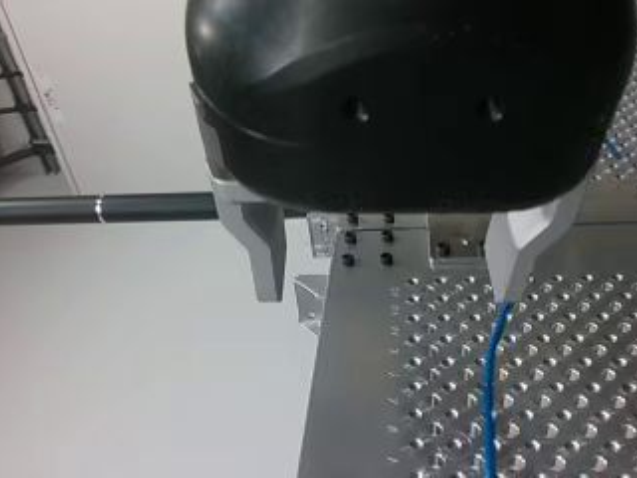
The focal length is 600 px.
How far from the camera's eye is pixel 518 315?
39.1cm

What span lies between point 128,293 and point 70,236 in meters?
0.386

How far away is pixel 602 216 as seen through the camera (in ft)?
1.554

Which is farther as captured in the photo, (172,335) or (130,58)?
(130,58)

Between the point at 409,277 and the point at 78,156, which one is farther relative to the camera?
the point at 78,156

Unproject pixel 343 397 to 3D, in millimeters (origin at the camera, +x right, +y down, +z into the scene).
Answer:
(15, 93, 352)

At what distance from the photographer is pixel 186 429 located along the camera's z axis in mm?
1216

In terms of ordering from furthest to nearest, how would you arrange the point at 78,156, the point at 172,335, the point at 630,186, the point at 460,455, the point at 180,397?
the point at 78,156 → the point at 172,335 → the point at 180,397 → the point at 630,186 → the point at 460,455

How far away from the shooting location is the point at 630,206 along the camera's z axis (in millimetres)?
480

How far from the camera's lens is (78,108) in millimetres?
1787

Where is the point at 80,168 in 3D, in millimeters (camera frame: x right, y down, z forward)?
(-729, -216, 1906)

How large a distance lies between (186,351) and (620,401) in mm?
1192

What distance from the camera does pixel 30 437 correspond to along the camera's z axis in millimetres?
1252

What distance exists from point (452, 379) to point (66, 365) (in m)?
1.269

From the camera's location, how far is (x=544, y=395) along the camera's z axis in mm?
336

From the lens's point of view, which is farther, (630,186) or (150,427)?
(150,427)

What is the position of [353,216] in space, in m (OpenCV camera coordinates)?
(0.029, -0.019, 0.503)

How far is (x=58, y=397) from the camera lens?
1.338m

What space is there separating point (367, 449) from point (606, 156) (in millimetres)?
383

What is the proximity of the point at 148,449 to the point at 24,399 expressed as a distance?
35.0 centimetres

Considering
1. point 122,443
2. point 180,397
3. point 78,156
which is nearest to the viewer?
point 122,443

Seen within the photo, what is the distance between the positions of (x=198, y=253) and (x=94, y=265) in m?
0.290

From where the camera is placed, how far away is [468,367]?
1.180ft
